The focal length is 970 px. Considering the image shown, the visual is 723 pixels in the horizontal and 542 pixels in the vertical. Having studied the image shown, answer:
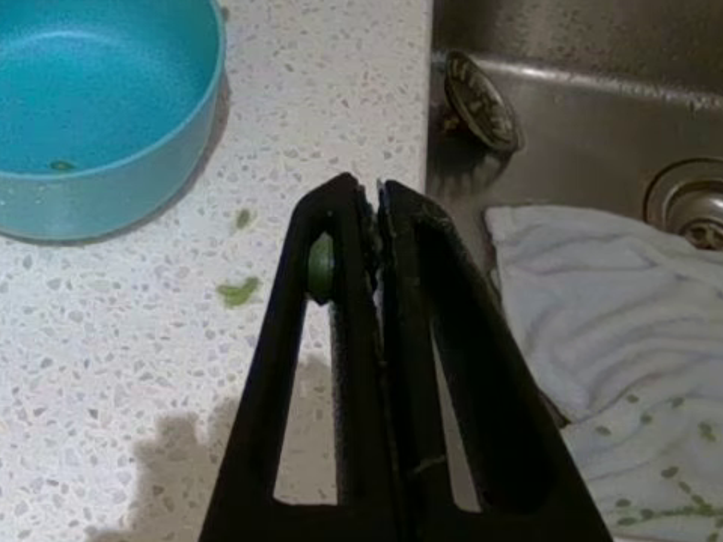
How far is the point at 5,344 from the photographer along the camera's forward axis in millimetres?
300

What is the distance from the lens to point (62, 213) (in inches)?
11.67

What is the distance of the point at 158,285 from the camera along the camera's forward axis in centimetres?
31.6

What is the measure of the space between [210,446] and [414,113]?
5.59 inches

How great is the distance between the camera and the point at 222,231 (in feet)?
1.070

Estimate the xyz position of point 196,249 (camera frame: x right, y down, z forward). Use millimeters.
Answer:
(-56, -7, 322)

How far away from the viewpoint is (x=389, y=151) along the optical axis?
34.7 centimetres

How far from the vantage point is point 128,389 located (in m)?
0.298

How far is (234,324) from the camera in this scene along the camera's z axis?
1.021 feet

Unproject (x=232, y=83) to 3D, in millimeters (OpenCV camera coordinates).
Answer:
(-48, -68, 350)

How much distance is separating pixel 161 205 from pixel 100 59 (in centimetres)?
6.2

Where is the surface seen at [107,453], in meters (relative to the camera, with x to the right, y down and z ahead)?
(-0.077, 0.055, 0.288)

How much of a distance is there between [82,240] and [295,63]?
0.102 m

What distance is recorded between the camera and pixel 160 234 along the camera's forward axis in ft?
1.062

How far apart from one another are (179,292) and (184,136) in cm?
5.2

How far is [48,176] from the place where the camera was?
27.7 cm
